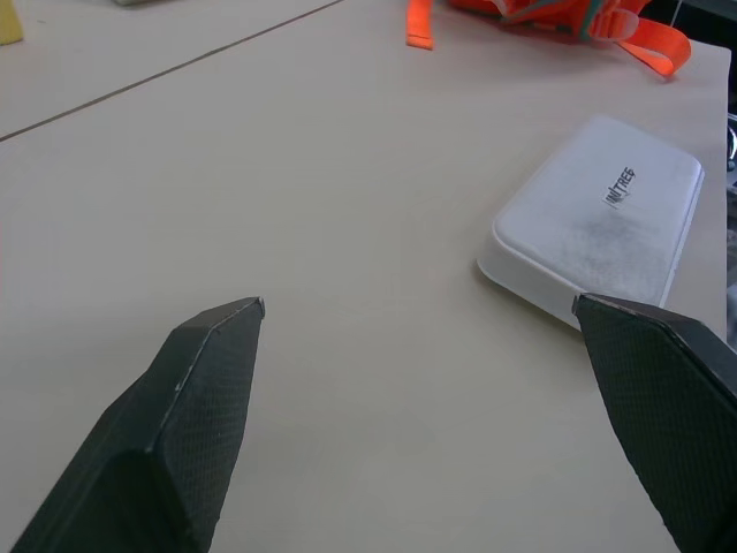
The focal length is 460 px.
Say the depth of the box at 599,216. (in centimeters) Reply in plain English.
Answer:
About 22.9 cm from the camera.
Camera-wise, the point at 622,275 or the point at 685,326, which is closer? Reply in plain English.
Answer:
The point at 685,326 is nearer the lens.
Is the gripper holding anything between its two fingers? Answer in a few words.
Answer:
No, it's holding nothing.
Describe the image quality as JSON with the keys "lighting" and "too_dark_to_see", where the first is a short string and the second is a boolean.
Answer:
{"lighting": "soft and fairly even", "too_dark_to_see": false}
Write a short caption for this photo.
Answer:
Open gripper above a pale tabletop
